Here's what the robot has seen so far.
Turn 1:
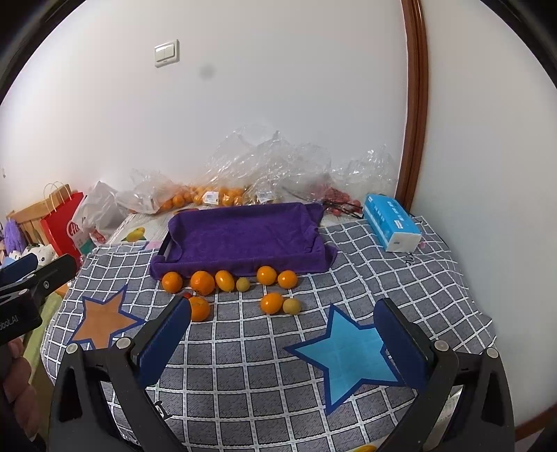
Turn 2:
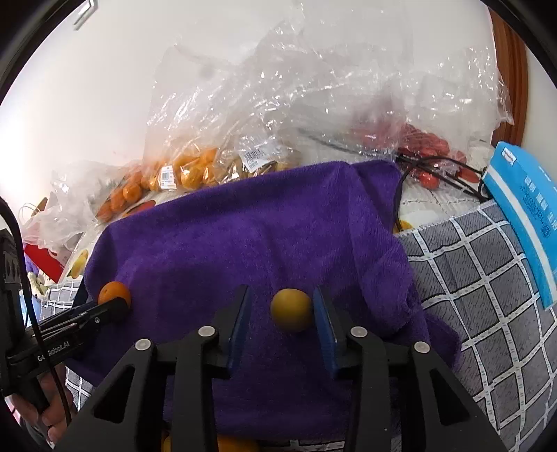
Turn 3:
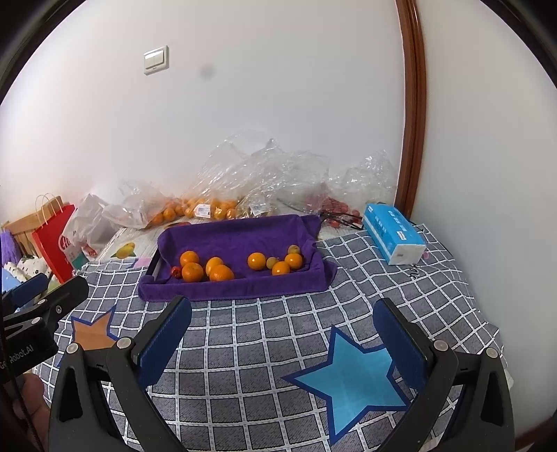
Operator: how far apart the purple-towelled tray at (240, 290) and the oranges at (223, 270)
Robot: 4.6 cm.
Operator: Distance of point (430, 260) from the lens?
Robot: 41.0 cm.
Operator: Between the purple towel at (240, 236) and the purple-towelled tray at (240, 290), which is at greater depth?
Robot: The purple towel.
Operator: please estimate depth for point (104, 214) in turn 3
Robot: 36.2 cm.
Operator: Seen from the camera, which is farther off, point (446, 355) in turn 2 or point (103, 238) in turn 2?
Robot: Point (103, 238) in turn 2.
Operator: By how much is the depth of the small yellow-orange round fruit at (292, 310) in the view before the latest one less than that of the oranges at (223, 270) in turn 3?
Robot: 24.4 cm.
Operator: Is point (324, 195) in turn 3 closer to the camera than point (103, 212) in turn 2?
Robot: No.
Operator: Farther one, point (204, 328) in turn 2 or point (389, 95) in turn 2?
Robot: Point (389, 95) in turn 2.
